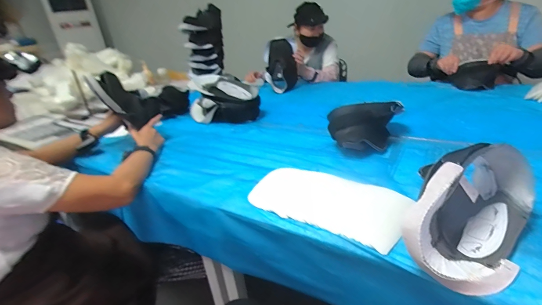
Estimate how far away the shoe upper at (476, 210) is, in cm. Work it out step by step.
Endpoints: (478, 143), (478, 296)
Real size ≈ 23.8 cm
Size in pixels = 296 - 143 = 153 px
Focal length ≈ 290 px
Depth = focal length · real size / size in pixels = 290 · 23.8 / 153 = 45.1 cm
